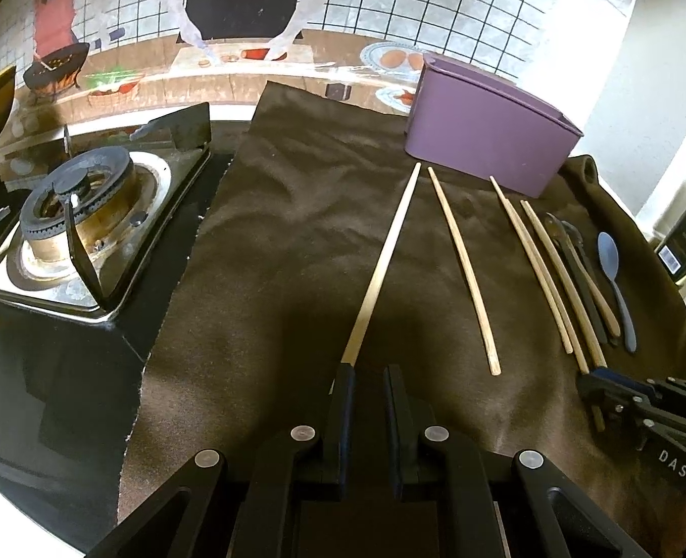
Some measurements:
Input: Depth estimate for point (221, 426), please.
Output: 11.6 centimeters
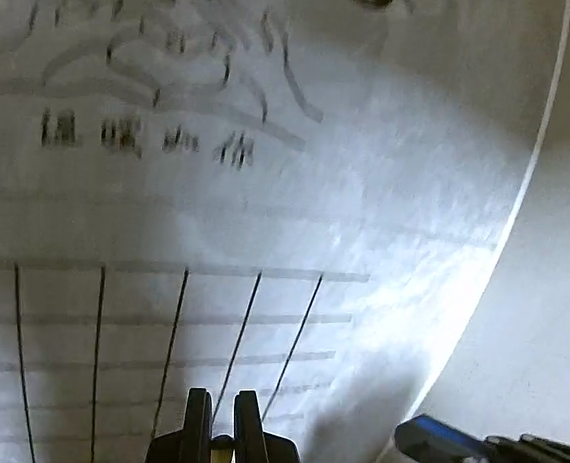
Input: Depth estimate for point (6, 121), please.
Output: 12.8 centimeters
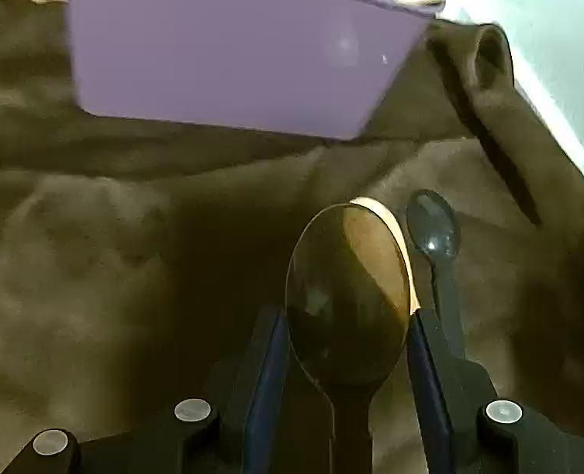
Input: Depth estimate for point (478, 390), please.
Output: 8.5 centimeters
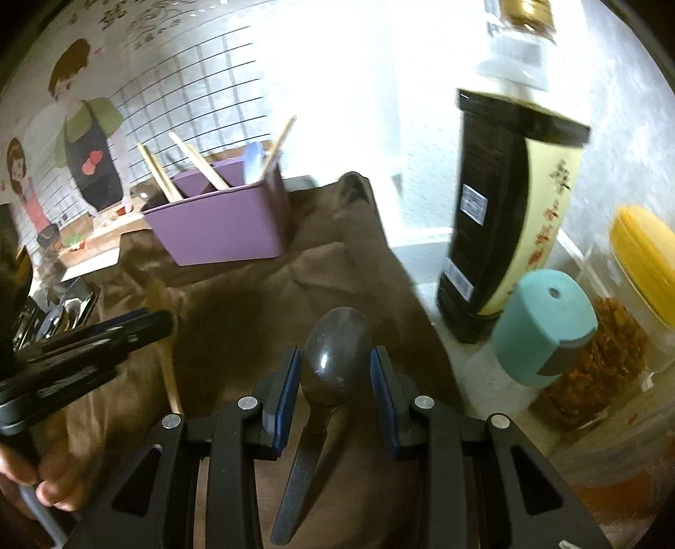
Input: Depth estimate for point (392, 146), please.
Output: 34.3 centimeters
